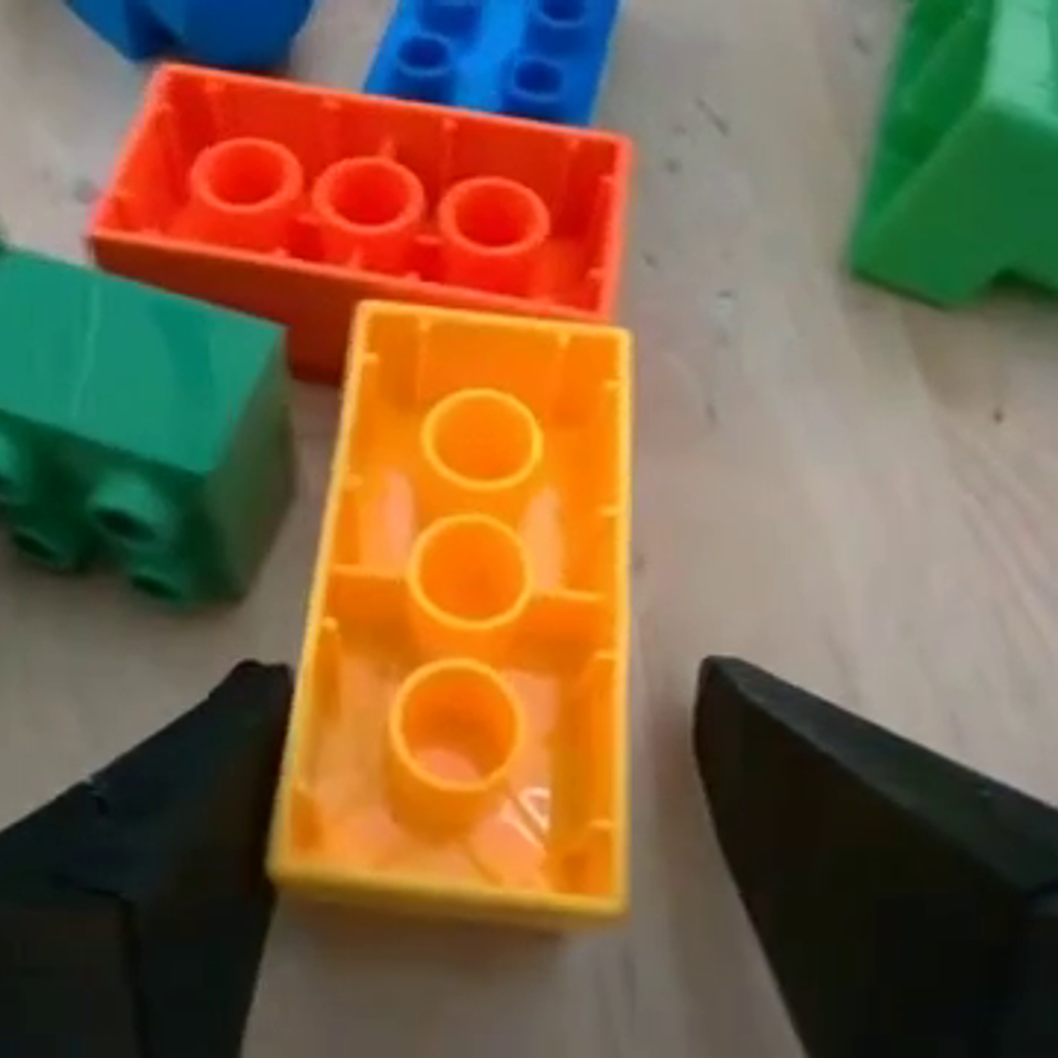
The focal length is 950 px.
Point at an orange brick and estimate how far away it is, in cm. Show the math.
Position in the image: (301, 201)
Edges: (103, 198), (616, 280)
Span in the image = √((616 - 103)² + (280 - 198)²) = 520 px
Real span ≈ 6.4 cm
Depth = focal length × real span / span in the image = 950 × 6.4 / 520 = 11.7 cm
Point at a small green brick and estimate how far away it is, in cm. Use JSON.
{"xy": [107, 383], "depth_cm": 9.6}
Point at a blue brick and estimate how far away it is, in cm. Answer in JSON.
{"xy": [504, 57], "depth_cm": 13.9}
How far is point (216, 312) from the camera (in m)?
0.101
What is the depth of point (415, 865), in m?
0.088
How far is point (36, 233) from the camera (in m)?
0.146
